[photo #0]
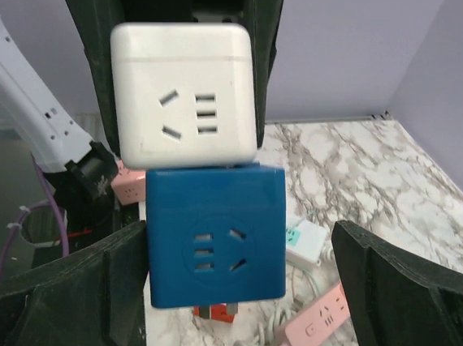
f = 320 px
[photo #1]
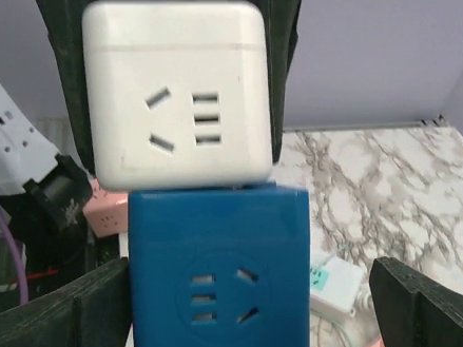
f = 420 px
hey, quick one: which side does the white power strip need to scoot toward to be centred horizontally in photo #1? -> left
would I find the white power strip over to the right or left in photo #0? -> right
